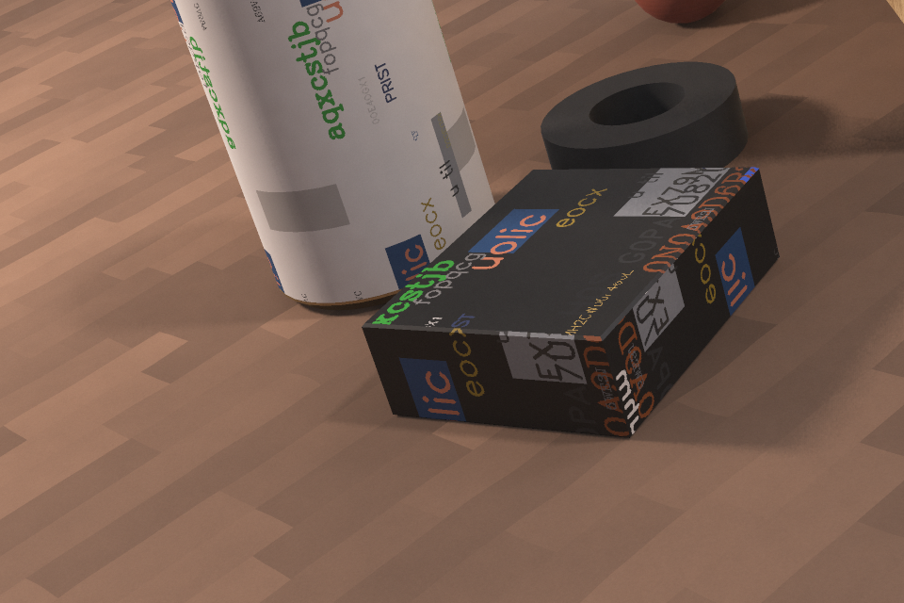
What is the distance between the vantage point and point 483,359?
435 millimetres

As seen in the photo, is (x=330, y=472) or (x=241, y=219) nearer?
(x=330, y=472)

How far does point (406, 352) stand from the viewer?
0.45 m

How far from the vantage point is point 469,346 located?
0.43 meters

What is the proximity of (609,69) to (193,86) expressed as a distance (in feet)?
0.74

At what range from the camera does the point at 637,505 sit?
1.300 ft

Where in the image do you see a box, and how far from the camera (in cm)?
[575,299], 43.1 cm

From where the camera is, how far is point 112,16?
961mm

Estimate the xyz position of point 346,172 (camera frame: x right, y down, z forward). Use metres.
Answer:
(-0.031, -0.037, 0.507)

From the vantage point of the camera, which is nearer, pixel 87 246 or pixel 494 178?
pixel 494 178

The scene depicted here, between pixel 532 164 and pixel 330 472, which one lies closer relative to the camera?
pixel 330 472

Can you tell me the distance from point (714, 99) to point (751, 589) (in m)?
0.23

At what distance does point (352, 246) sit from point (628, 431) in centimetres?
13.0

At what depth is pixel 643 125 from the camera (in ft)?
1.79

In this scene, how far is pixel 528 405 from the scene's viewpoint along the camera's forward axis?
0.43 meters

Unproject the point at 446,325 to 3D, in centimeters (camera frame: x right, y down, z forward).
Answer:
(-0.1, 0.6, 43.9)

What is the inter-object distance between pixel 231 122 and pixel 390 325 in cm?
10.1

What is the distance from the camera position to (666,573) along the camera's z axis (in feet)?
1.22
